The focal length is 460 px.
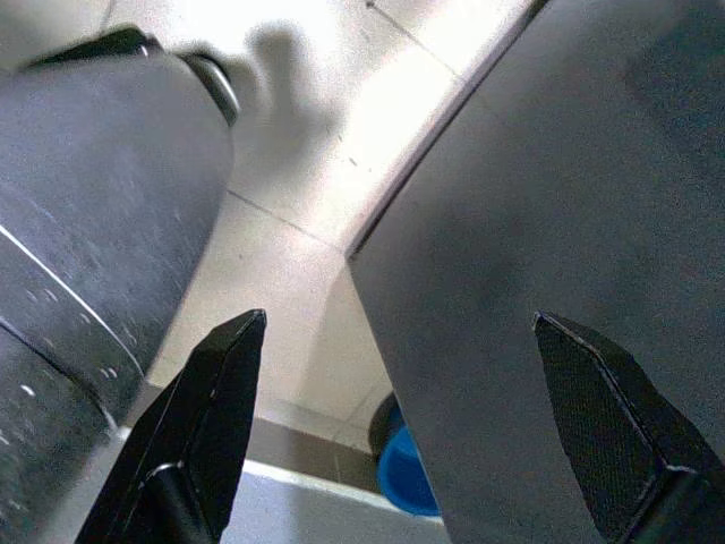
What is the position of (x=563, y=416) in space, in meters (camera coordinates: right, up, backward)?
(0.045, -0.033, -0.101)

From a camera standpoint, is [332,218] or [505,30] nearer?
[505,30]

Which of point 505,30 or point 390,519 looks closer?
point 505,30

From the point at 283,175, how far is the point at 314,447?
52.6 cm

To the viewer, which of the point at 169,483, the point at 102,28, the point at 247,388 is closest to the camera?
the point at 169,483

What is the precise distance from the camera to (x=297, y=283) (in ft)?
2.44

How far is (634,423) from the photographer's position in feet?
0.24

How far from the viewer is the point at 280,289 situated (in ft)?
2.43

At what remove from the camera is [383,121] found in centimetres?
64.1

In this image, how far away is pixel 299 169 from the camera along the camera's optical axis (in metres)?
0.66

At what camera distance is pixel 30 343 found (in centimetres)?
8.5

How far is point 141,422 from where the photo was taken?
7.3 cm

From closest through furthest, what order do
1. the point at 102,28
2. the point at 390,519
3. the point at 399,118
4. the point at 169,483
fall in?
the point at 169,483, the point at 102,28, the point at 399,118, the point at 390,519

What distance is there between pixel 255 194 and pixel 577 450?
619mm

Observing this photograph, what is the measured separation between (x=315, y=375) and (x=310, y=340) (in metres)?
0.08

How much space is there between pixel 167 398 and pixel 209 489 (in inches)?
0.64

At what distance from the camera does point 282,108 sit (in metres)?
0.61

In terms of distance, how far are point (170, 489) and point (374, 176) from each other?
638 mm

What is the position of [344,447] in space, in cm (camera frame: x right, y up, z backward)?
(-3.4, -36.3, -92.1)

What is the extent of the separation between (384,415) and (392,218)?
0.47 m

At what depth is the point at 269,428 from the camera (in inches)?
33.46

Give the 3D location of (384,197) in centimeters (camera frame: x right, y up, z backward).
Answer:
(3.4, 10.3, -68.7)

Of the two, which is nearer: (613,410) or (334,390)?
(613,410)
